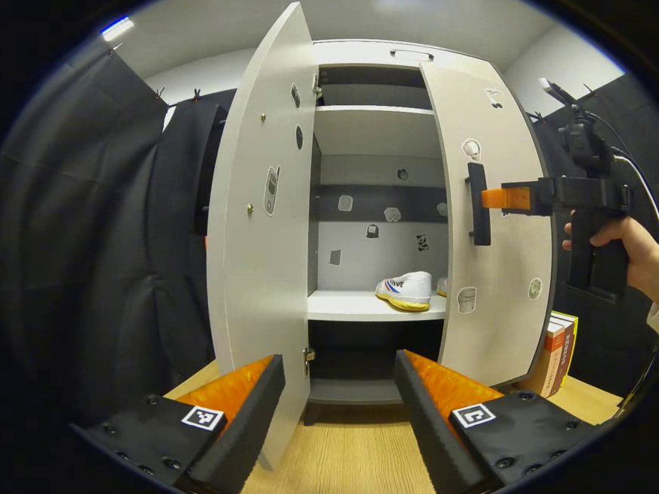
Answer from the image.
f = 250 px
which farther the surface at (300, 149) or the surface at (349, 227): the surface at (349, 227)
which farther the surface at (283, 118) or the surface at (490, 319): the surface at (490, 319)
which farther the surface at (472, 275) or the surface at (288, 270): the surface at (472, 275)
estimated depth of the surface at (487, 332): 0.34m
